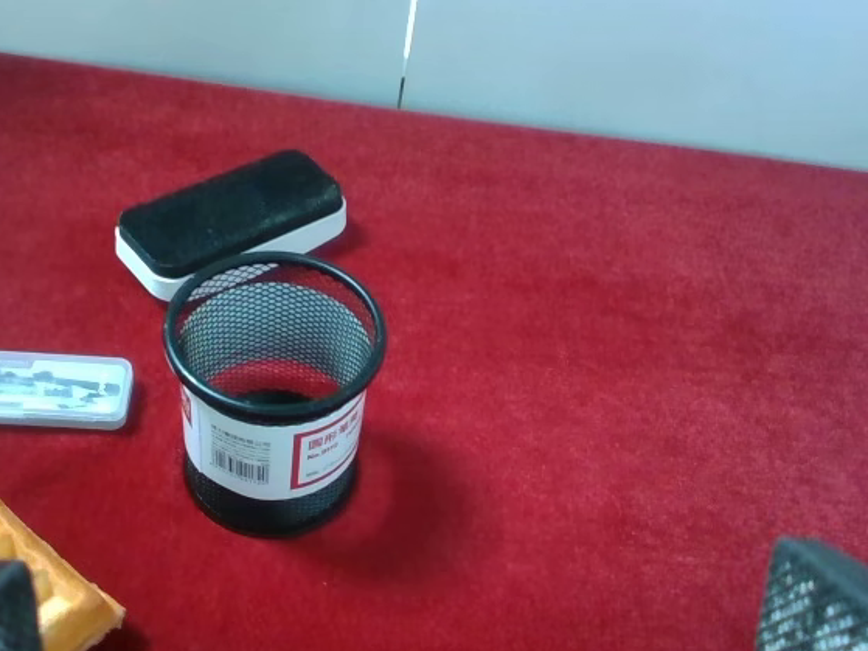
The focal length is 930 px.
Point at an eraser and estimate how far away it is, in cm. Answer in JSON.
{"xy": [275, 202], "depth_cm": 52.4}
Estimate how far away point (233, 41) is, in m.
0.642
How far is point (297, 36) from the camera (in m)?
0.636
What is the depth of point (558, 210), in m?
0.594
